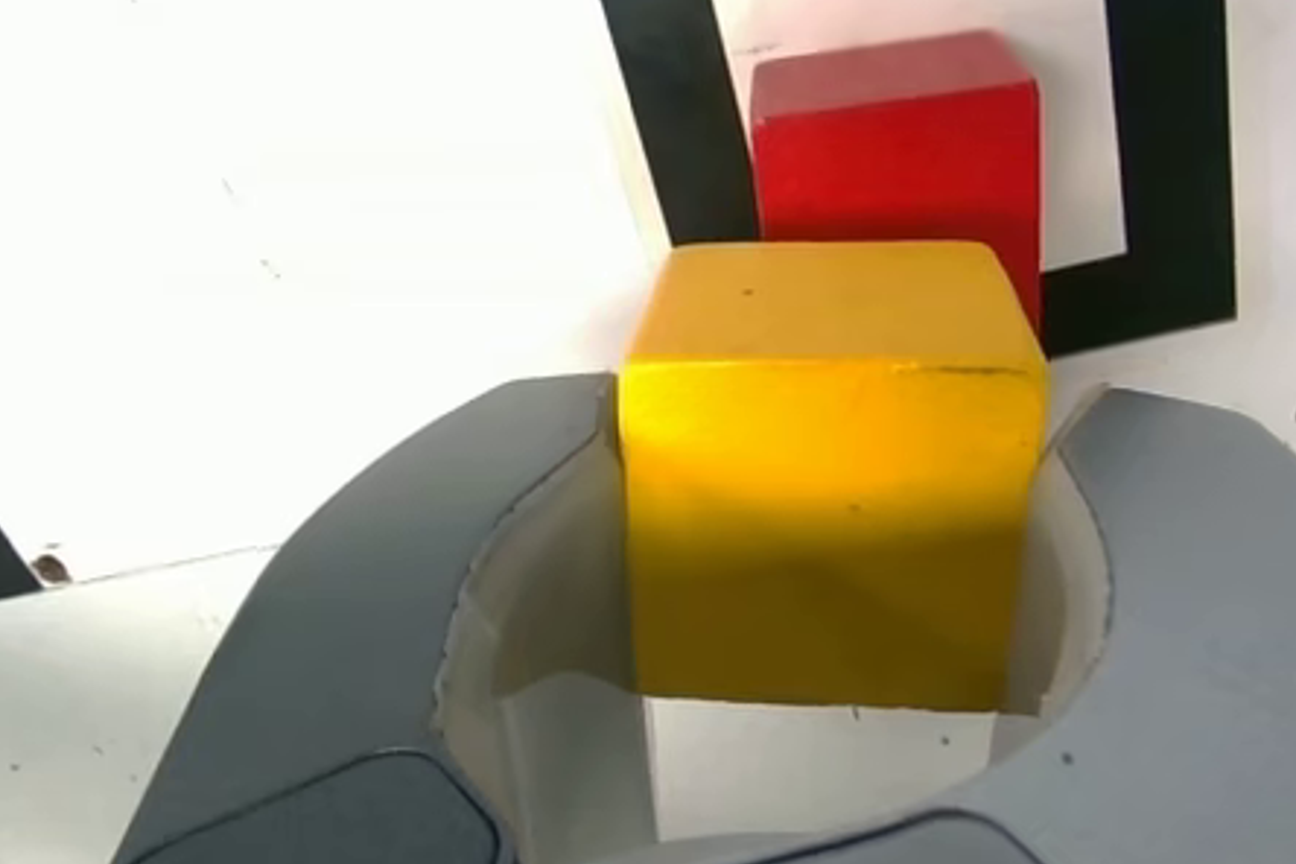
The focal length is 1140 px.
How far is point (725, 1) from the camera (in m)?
0.190
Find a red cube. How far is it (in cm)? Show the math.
Position in the image: (900, 159)
Opposite edges: (754, 175), (1043, 175)
Size in pixels = 1043 - 754 = 289 px
True size ≈ 4.1 cm
Distance = focal length · true size / size in pixels = 1140 · 4.1 / 289 = 16.2 cm
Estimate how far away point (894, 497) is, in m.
0.104
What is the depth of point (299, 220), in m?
0.218
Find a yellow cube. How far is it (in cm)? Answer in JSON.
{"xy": [836, 468], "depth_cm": 10.4}
